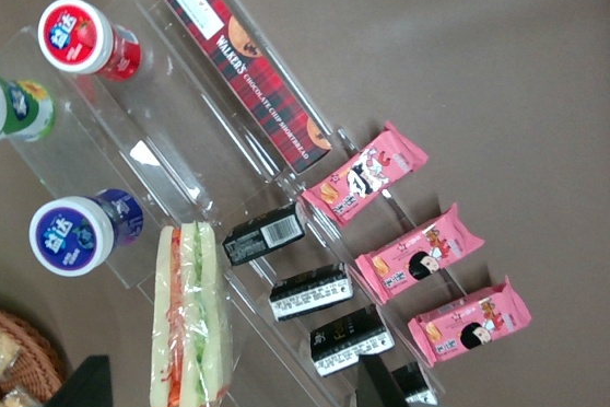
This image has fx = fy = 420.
**side-to-side offset of the sandwich at <191, 320> from fingertips
Use cm. A rough figure will do. Use signs: + is left.**
4

**How far must you still advance to be level with the sandwich at <191, 320> in cm? A rough figure will do.**
15

